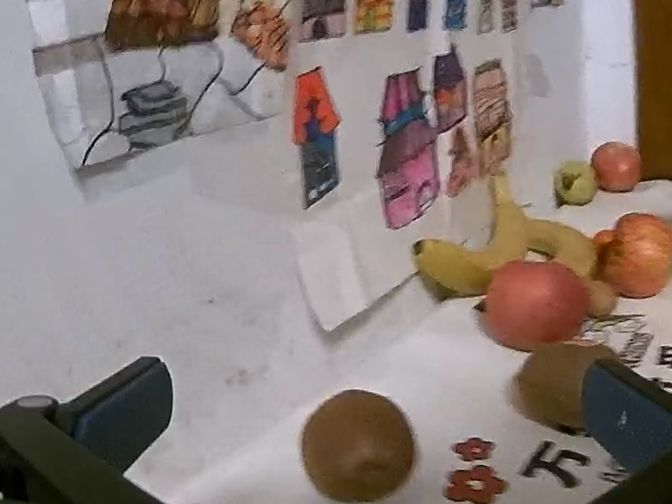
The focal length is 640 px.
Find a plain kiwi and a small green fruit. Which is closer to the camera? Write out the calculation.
Plain kiwi: pixel (359, 437), depth ≈ 28.3 cm
Small green fruit: pixel (574, 180), depth ≈ 70.8 cm
Depths: 28.3 < 70.8
Closer: plain kiwi
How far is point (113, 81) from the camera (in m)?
0.262
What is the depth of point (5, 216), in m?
0.227
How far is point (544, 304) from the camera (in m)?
0.408
